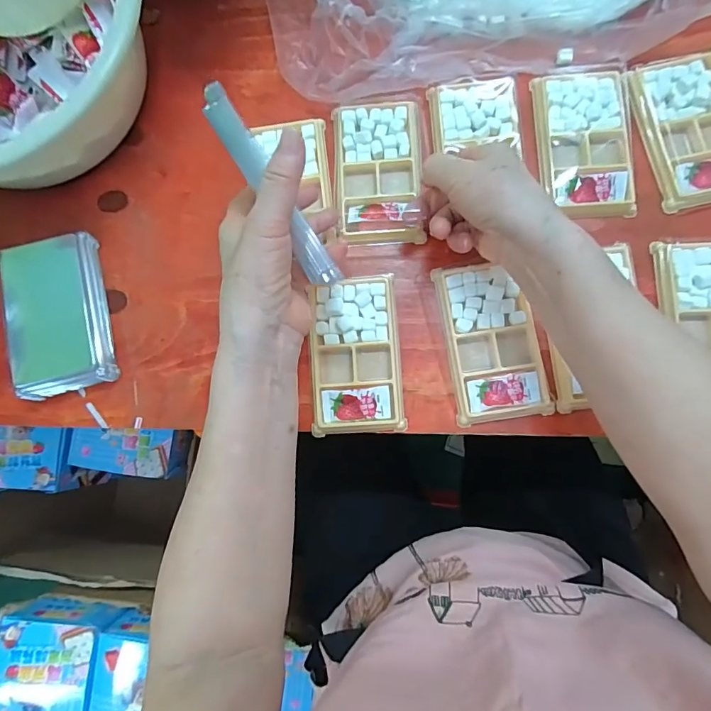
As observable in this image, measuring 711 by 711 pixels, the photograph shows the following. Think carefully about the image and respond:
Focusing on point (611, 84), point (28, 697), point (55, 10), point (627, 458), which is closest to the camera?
point (627, 458)

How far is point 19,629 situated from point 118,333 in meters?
0.54

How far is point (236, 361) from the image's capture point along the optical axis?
0.26m

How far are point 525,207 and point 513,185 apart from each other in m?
0.02

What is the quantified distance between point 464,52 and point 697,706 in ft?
1.61

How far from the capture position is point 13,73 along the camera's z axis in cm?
37.5

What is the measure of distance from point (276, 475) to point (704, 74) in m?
0.50

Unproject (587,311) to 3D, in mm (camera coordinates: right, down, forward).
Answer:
(145, -27, 267)

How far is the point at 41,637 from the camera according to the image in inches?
24.62

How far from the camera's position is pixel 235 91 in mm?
421

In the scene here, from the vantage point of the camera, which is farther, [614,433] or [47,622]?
[47,622]

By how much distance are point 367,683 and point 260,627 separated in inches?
3.05

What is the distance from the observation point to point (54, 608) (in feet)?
2.17

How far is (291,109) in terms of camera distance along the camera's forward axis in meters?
0.42

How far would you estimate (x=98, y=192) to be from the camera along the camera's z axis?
416mm

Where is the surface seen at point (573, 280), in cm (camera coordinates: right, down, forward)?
(13.8, -4.7, 27.0)

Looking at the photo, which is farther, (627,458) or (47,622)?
(47,622)

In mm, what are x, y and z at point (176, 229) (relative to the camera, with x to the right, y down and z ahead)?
(-170, -119, 406)

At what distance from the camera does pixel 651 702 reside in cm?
22.3

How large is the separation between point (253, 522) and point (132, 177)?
1.148 feet

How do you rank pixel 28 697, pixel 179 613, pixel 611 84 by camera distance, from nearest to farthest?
pixel 179 613, pixel 611 84, pixel 28 697

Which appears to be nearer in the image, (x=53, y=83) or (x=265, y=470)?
(x=265, y=470)

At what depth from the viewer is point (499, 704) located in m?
0.23
